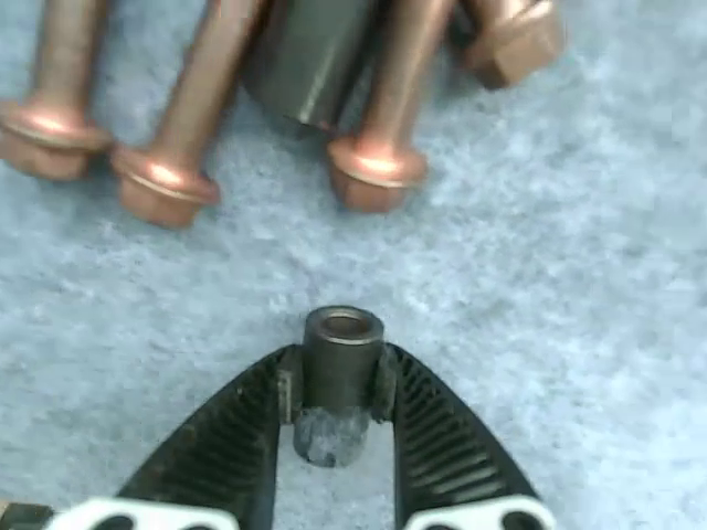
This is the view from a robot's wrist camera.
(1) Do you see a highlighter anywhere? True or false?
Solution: False
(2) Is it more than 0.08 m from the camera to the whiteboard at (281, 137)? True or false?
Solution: I can't spot any whiteboard.
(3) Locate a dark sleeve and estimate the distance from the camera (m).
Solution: (341, 346), 0.107 m
